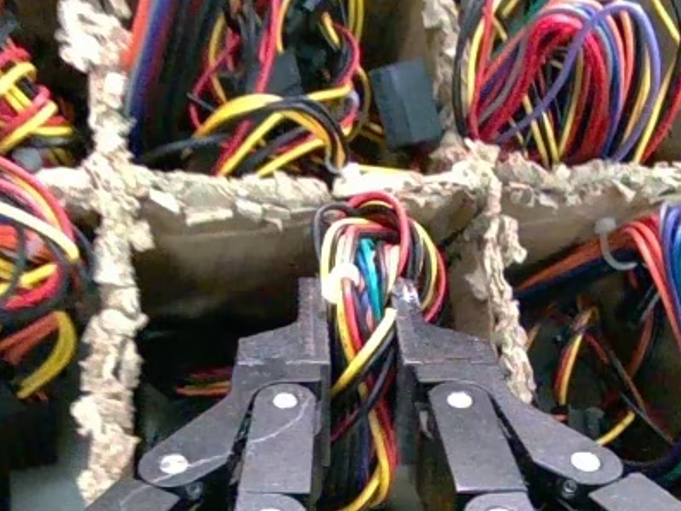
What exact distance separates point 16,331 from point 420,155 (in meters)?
0.114

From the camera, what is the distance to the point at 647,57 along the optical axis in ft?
0.617

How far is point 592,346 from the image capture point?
243 mm

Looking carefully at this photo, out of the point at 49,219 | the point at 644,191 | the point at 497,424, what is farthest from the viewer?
the point at 644,191

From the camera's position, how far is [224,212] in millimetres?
169

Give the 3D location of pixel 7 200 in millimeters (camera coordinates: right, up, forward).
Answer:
(-64, 11, 142)

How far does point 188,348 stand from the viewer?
0.223 meters

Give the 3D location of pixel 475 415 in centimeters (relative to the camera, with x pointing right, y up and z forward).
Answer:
(1.9, -2.3, 10.7)

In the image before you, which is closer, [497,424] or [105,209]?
[497,424]

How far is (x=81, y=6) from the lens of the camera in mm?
182

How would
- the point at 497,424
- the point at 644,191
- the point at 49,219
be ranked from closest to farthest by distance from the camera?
the point at 497,424, the point at 49,219, the point at 644,191

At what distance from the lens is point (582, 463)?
0.097m

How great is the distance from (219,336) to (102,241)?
72 millimetres

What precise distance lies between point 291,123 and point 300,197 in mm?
19

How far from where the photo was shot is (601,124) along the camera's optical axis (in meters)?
0.198

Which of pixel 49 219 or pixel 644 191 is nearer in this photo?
pixel 49 219

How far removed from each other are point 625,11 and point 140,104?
0.114 m

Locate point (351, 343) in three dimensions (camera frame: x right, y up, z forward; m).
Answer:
(0.002, -0.017, 0.143)

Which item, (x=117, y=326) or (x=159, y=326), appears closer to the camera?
(x=117, y=326)

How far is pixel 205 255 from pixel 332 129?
0.043 m

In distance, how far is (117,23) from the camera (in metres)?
0.181

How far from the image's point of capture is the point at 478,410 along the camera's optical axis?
0.108 metres
